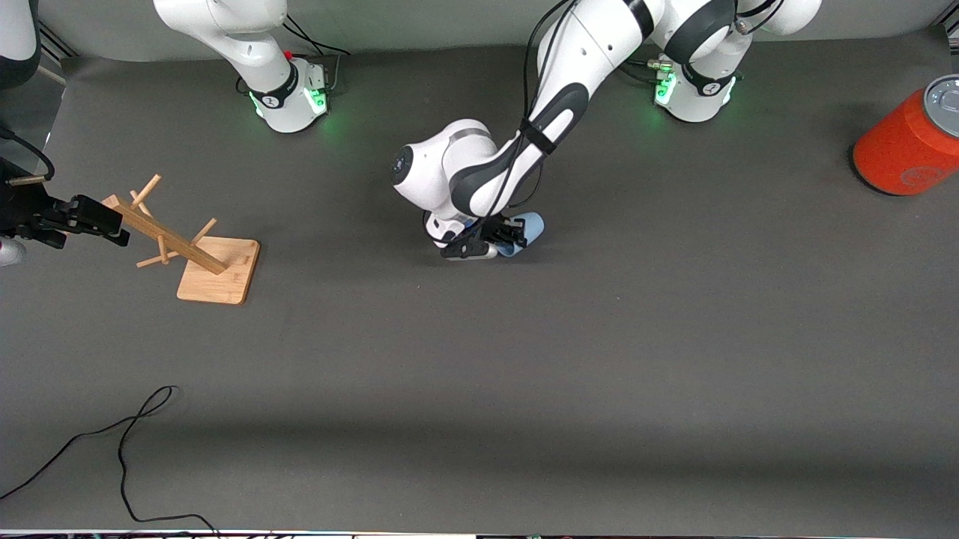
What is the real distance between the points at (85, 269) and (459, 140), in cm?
100.6
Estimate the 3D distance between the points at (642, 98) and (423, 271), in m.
0.719
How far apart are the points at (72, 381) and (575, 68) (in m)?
1.212
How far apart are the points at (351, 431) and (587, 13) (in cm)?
86.2
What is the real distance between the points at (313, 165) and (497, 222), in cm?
56.0
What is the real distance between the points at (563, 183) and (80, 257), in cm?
117.4
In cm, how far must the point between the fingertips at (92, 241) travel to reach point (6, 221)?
13.5
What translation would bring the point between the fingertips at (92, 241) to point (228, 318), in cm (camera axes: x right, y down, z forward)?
-3.4, 14.8, 42.6
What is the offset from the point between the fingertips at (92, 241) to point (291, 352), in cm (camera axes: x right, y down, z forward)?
12.2, 21.9, 38.8
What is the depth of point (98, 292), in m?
1.138
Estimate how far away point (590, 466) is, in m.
0.961
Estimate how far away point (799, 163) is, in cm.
117.4
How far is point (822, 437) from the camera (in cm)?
95.6
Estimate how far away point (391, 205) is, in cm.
118.1
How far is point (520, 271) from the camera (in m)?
1.110
